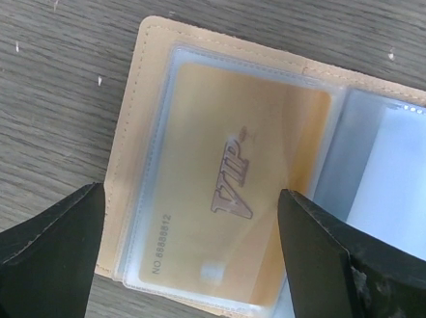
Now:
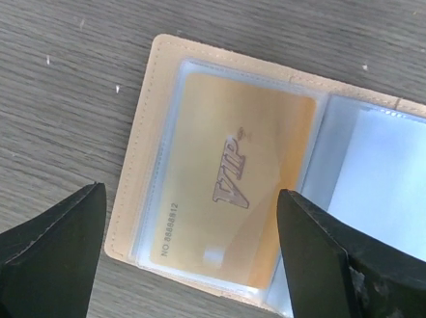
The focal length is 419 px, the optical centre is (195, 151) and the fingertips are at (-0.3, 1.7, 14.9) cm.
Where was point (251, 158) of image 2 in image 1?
[255, 162]
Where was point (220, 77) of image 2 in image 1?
[219, 68]
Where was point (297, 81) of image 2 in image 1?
[310, 73]
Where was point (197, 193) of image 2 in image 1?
[193, 202]
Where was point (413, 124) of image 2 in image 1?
out of view
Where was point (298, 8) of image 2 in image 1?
out of view
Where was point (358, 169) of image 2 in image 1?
[384, 177]
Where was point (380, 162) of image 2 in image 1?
[408, 170]
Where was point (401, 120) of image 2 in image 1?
out of view
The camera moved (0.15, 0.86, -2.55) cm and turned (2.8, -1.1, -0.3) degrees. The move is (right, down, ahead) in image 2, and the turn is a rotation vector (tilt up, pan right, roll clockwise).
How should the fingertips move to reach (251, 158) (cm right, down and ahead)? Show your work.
Match in image 1: (255, 162)
Lens distortion: small
Without the rotation = (255, 162) rotated by (-2.8, 1.1, 0.3) degrees = (263, 183)
Shift in y = 183 - 158 = 25 px
Pixels from centre = 183 - 151 = 32 px
Depth = (focal length * move down - pixels from centre * move ahead) / shift = (419 * 0.86 - 32 * (-2.55)) / 25 = (360.34 - (-81.6)) / 25 = 441.94 / 25 = 17.7 cm
Right of the camera = (x - centre x) * depth / focal length = (251 - 195) * 17.7 / 419 = 2.4 cm
Down from the camera = (y - centre y) * depth / focal length = (158 - 151) * 17.7 / 419 = 0.3 cm
Offset = (right, down, depth) - fingertips = (2.4, 0.3, 17.7) - (-0.3, 1.7, 14.9) = (2.7, -1.4, 2.8) cm
Is that point where the fingertips would close? no
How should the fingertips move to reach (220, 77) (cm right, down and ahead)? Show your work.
Match in image 1: (219, 68)
Lens distortion: small
Without the rotation = (219, 68) rotated by (-2.8, 1.1, 0.3) degrees = (227, 89)
Shift in y = 89 - 77 = 12 px
Pixels from centre = 89 - 151 = -62 px
Depth = (focal length * move down - pixels from centre * move ahead) / shift = (419 * 0.86 - (-62) * (-2.55)) / 12 = (360.34 - 158.1) / 12 = 202.24 / 12 = 16.9 cm
Right of the camera = (x - centre x) * depth / focal length = (220 - 195) * 16.9 / 419 = 1.0 cm
Down from the camera = (y - centre y) * depth / focal length = (77 - 151) * 16.9 / 419 = -3.0 cm
Offset = (right, down, depth) - fingertips = (1.0, -3.0, 16.9) - (-0.3, 1.7, 14.9) = (1.3, -4.7, 2.0) cm
Is that point where the fingertips would close? no
